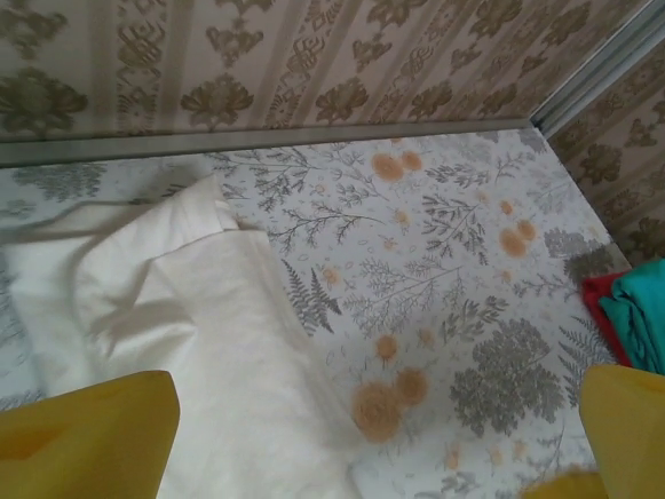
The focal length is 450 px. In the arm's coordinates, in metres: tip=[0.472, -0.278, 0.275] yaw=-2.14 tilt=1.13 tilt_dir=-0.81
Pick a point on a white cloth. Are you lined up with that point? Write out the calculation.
White cloth: at (174, 290)
Where the gripper would land if lowered straight down: (196, 491)
Offset right in the picture ≈ -0.044 m
Offset up in the picture ≈ 0.131 m
Picture right, in the arm's axes = (cos(yaw), sin(yaw)) = (cos(-2.14), sin(-2.14)) = (-0.539, -0.842)
Picture up, in the arm's axes = (-sin(yaw), cos(yaw)) = (0.842, -0.539)
Move = offset right × picture right + offset up × picture up = -0.044 × (-0.539, -0.842) + 0.131 × (0.842, -0.539) = (0.134, -0.034) m
New position = tip + move = (0.472, -0.278) + (0.134, -0.034) = (0.606, -0.312) m
Distance to move = √(0.134² + (-0.034)²) = 0.138 m
Lined up (within 0.02 m)? 0.138 ≥ 0.02, so no
